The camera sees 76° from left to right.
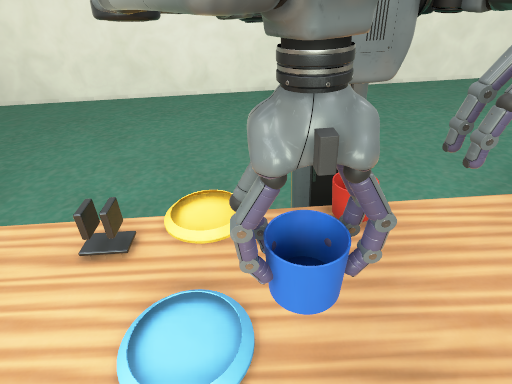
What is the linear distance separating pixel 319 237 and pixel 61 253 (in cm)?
49.8

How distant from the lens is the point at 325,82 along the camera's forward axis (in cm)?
23.4

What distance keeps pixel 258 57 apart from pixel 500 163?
3025 mm

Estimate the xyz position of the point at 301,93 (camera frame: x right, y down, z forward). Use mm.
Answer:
(34, -73, 245)

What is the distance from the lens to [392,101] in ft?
12.684

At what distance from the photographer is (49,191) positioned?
7.891 feet

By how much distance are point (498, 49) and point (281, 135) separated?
5.588 m

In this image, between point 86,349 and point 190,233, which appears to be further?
point 190,233

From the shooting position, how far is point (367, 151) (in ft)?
0.846

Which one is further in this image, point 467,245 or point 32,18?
point 32,18

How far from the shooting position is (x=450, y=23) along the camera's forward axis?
422.0 centimetres

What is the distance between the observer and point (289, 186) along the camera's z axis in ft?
7.575

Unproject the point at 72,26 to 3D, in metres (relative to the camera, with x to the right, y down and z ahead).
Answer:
(-2.258, -2.036, 4.047)

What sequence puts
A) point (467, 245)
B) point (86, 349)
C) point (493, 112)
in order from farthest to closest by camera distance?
point (467, 245)
point (86, 349)
point (493, 112)

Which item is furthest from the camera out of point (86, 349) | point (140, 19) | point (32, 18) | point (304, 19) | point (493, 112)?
point (32, 18)

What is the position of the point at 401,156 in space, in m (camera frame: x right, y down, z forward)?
(1.163, -0.284, 2.628)

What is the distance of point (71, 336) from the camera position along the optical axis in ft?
1.511

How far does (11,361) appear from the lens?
43.2 centimetres

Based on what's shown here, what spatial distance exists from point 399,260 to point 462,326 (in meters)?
0.135

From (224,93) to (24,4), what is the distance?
255.0 centimetres

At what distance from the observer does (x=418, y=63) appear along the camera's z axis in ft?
14.632

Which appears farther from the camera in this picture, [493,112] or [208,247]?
[208,247]

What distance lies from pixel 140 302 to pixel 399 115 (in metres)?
3.523
